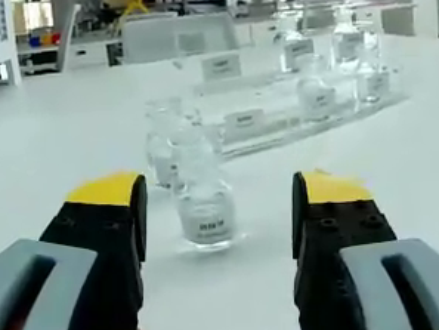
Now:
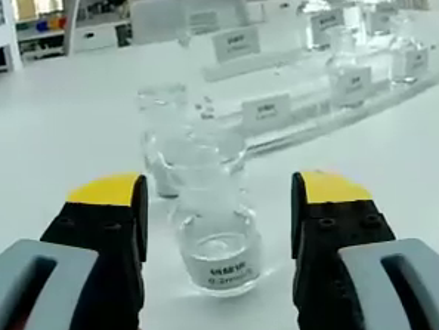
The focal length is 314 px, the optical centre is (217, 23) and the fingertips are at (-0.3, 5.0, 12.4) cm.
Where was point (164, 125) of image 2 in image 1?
[163, 129]
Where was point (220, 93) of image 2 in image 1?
[207, 106]
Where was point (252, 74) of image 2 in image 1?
[234, 92]
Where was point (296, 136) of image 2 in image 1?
[266, 144]
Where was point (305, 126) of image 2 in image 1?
[276, 135]
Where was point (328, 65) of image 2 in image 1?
[299, 86]
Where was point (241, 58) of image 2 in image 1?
[225, 79]
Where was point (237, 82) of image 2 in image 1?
[221, 97]
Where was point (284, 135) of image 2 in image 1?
[257, 142]
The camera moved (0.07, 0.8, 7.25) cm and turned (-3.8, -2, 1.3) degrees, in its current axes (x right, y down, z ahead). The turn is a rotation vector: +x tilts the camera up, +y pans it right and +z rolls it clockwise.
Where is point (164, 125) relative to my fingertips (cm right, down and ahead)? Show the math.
In image 1: (163, 129)
Lens distortion: too large to triangulate
Depth by eye ≈ 21.2 cm
Right of the camera ≈ -3.7 cm
Down from the camera ≈ 7.2 cm
From the fingertips = (right, down, depth) - fingertips = (-3.7, 7.2, 21.2) - (-0.3, 5.0, 12.4) = (-3.4, 2.2, 8.8) cm
Between the fingers? no
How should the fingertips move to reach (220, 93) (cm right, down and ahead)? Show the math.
In image 1: (207, 106)
Lens distortion: small
Without the rotation = (207, 106) rotated by (3.8, 2, -1.3) degrees = (220, 84)
Shift in y = 84 - 93 = -9 px, too small to triangulate
Depth by eye ≈ 29.4 cm
Right of the camera ≈ 0.4 cm
Down from the camera ≈ 6.7 cm
From the fingertips = (right, down, depth) - fingertips = (0.4, 6.7, 29.4) - (-0.3, 5.0, 12.4) = (0.7, 1.7, 17.0) cm
Between the fingers? no
